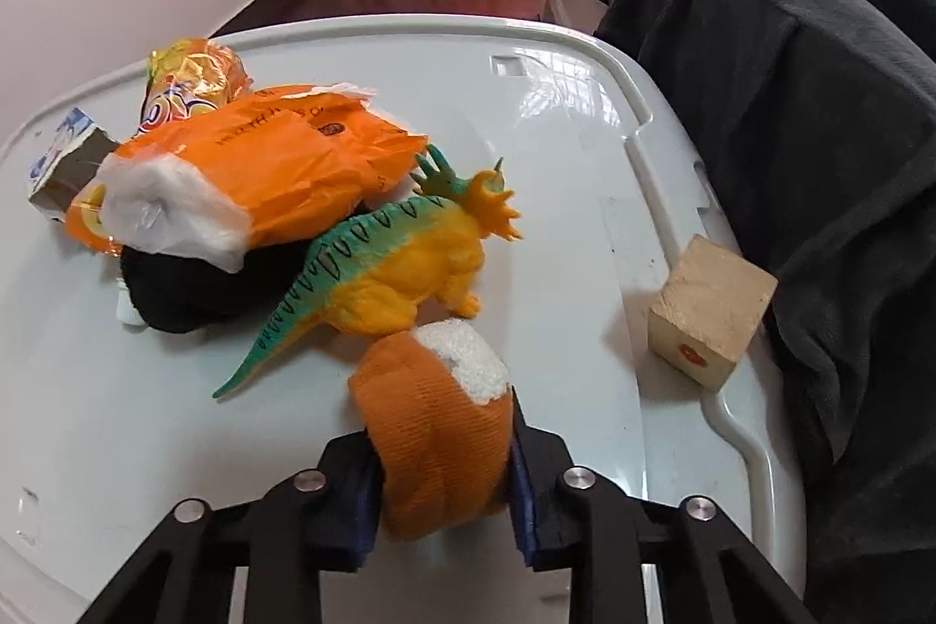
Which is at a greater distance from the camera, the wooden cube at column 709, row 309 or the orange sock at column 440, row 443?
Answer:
the wooden cube
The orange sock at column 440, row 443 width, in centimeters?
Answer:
3.3 cm
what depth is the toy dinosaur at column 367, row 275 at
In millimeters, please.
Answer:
107 mm
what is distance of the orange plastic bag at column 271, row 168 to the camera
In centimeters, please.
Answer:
9.6 cm
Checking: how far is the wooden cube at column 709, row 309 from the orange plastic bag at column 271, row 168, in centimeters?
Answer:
13.4 cm
